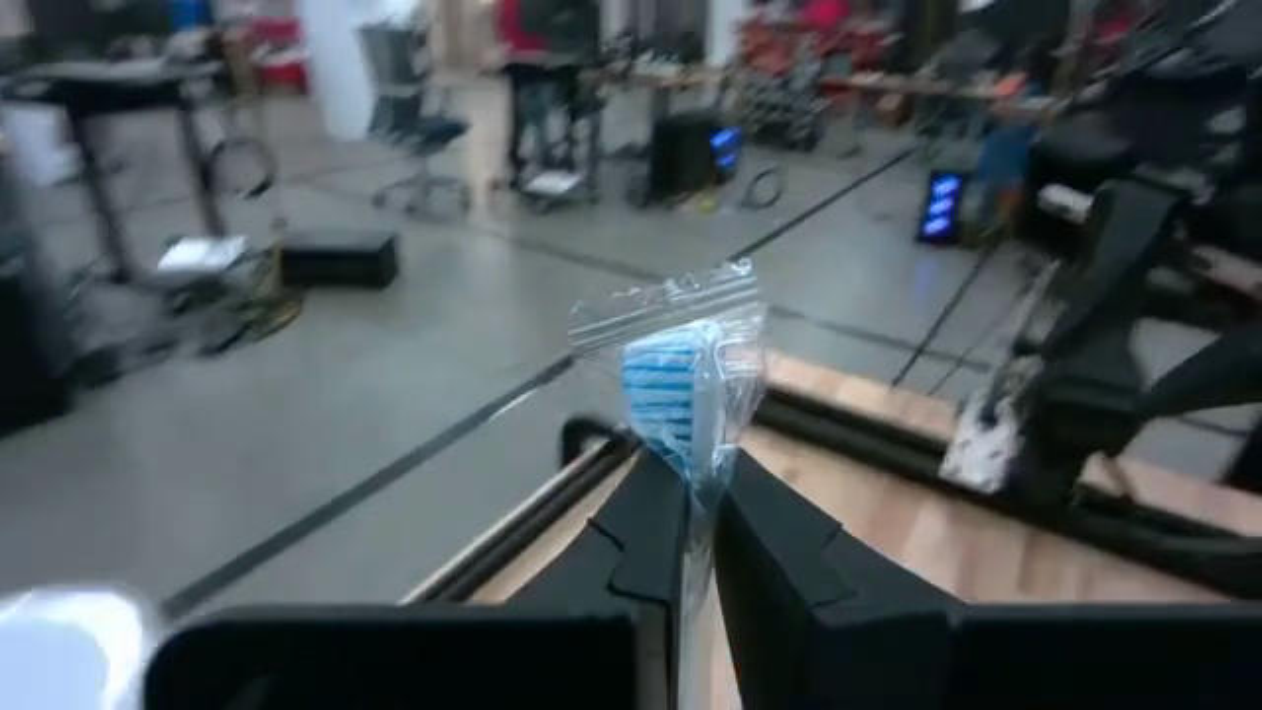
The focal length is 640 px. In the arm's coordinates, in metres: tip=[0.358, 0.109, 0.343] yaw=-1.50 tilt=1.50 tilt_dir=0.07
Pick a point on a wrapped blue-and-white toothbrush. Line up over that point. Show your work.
Wrapped blue-and-white toothbrush: pixel (681, 375)
Going straight down, the gripper lands at: (695, 472)
Offset right in the image ~ -0.005 m
Offset up in the image ~ -0.002 m
Image right, in the arm's axes = (cos(yaw), sin(yaw)) = (cos(-1.50), sin(-1.50)) = (0.071, -0.997)
Image up, in the arm's axes = (-sin(yaw), cos(yaw)) = (0.997, 0.071)
Move = offset right * image right + offset up * image up = -0.005 * (0.071, -0.997) + (-0.002) * (0.997, 0.071) = (-0.002, 0.005) m
Target = tip + move = (0.358, 0.109) + (-0.002, 0.005) = (0.356, 0.114) m
Length of the move = sqrt((-0.002)**2 + 0.005**2) = 0.005 m
Lined up before the move (within 0.02 m)? 0.005 < 0.02, so yes
